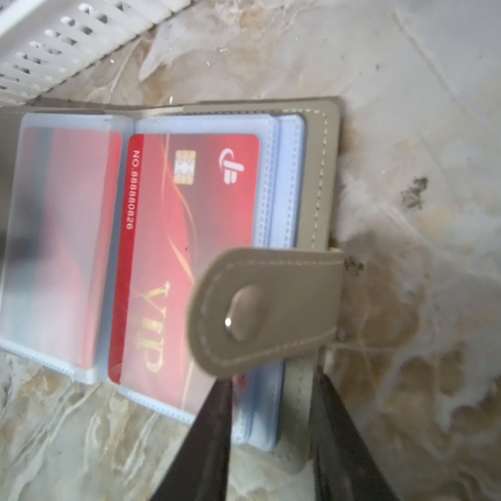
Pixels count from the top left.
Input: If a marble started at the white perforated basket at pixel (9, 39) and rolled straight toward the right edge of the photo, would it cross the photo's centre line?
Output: yes
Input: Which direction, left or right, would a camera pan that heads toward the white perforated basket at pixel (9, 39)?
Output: left
